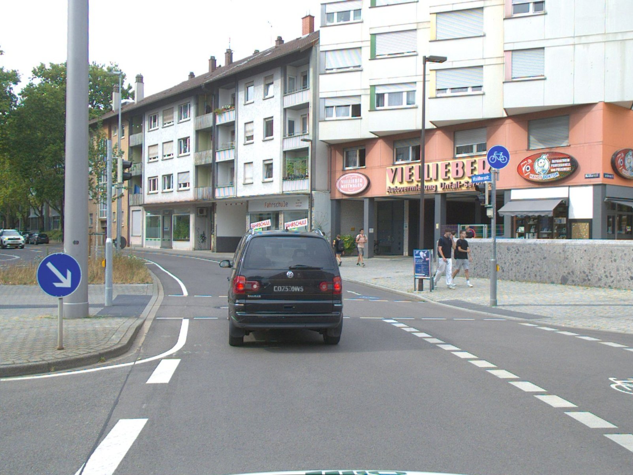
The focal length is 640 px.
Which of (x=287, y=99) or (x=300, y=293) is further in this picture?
(x=287, y=99)

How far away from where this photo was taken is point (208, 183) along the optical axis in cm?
5356

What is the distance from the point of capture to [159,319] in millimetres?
12985

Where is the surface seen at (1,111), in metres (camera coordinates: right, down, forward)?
(-35.18, -13.46, 71.60)

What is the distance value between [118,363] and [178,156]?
48669 mm

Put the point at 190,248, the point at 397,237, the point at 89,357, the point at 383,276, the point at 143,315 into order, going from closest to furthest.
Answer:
the point at 89,357 < the point at 143,315 < the point at 383,276 < the point at 397,237 < the point at 190,248

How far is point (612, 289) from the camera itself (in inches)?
758

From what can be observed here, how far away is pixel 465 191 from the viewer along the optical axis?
3322cm

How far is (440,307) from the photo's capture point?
16841mm

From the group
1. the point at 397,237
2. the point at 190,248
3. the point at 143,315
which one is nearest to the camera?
the point at 143,315

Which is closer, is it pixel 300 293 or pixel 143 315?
pixel 300 293

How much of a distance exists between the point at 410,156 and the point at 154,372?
2980cm

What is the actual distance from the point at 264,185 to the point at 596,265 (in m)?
28.1

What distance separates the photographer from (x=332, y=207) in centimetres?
4133

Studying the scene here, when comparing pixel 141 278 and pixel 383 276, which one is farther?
pixel 383 276

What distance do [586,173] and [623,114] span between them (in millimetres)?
3299

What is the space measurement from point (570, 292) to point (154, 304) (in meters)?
11.9

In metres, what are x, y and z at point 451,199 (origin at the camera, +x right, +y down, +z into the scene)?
(8.51, -2.30, 40.27)

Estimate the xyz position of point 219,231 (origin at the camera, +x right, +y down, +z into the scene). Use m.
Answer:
(-7.63, -0.42, 50.40)

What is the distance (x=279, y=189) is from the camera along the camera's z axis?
43664 millimetres

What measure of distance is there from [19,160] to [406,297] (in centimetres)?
7087

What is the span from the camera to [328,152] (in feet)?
136

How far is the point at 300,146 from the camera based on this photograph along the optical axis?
41.8m
